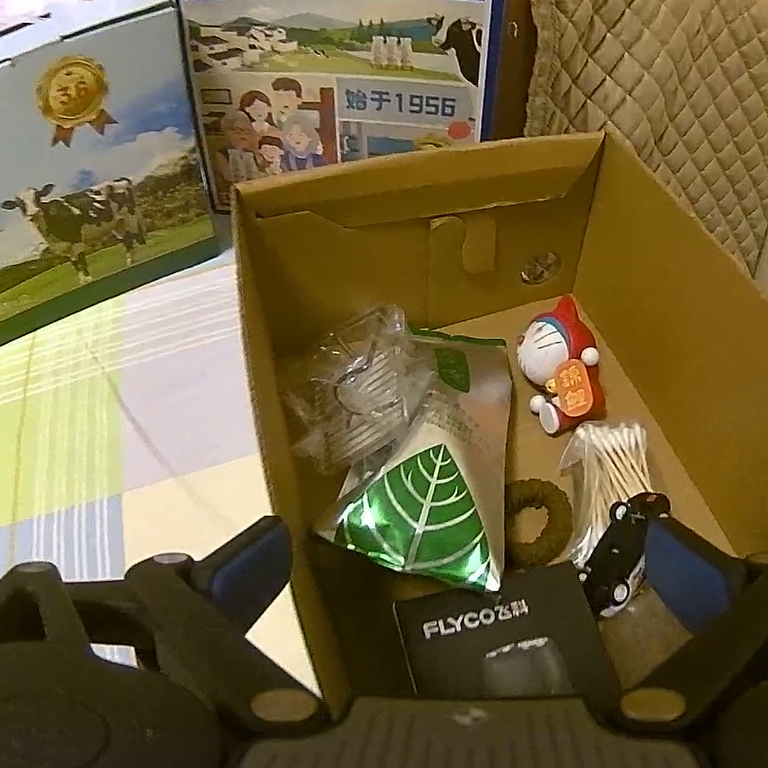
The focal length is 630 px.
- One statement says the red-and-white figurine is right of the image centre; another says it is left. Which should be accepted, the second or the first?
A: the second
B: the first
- B
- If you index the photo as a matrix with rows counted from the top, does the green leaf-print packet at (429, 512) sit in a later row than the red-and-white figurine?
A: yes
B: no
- A
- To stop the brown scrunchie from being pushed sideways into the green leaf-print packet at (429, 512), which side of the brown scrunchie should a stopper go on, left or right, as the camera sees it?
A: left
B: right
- A
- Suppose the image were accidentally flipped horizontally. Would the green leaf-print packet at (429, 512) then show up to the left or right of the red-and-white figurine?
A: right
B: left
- A
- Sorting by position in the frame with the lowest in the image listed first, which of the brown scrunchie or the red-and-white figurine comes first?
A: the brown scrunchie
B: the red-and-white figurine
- A
